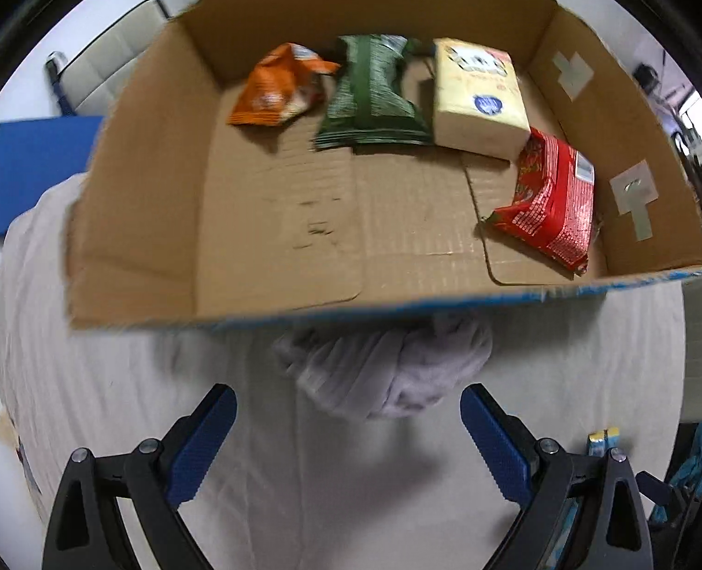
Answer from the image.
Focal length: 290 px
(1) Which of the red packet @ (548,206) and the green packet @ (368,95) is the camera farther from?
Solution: That's the green packet.
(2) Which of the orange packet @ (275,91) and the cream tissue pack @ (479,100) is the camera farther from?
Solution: That's the orange packet.
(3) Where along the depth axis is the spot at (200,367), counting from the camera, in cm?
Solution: About 17.0 centimetres.
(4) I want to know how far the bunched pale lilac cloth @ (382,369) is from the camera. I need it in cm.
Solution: 15.6 centimetres, roughly.
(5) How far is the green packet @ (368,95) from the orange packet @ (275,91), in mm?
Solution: I get 66 millimetres.
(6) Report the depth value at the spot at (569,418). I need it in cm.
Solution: The camera is 13.9 centimetres from the spot at (569,418).
